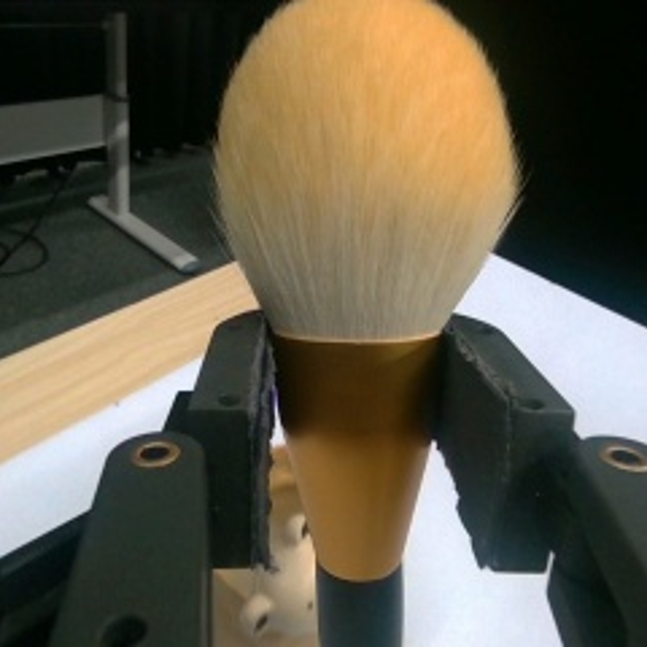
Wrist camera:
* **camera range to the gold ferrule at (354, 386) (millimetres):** 87
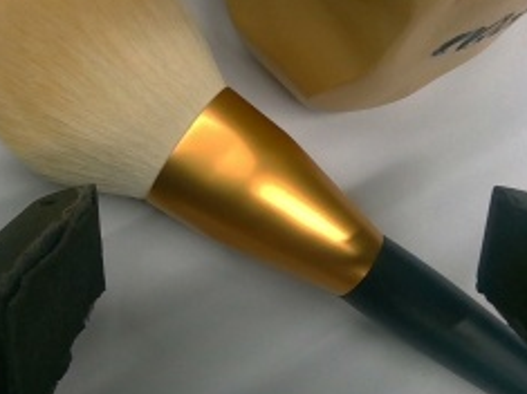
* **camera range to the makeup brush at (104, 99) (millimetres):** 92
